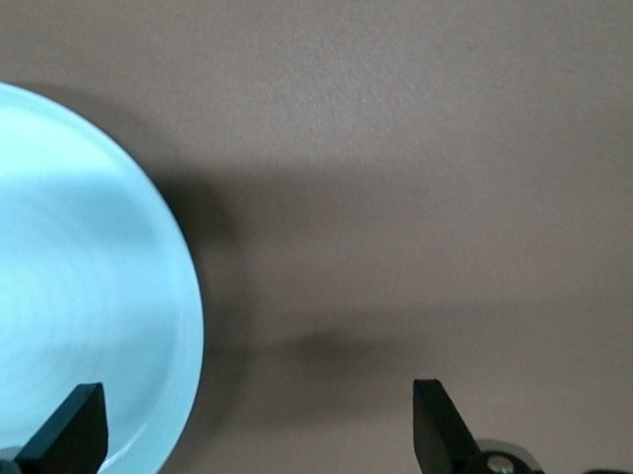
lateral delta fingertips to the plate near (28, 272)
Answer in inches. Left by 3.6 inches.
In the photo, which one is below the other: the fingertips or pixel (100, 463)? Pixel (100, 463).
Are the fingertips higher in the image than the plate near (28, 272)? No.
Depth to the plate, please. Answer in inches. Roughly 8.0 inches.
